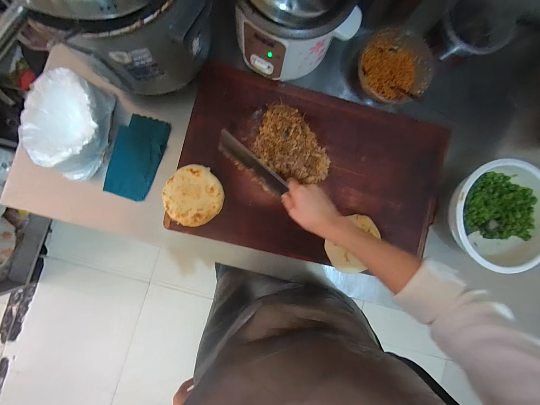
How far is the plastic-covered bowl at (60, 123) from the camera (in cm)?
47.0
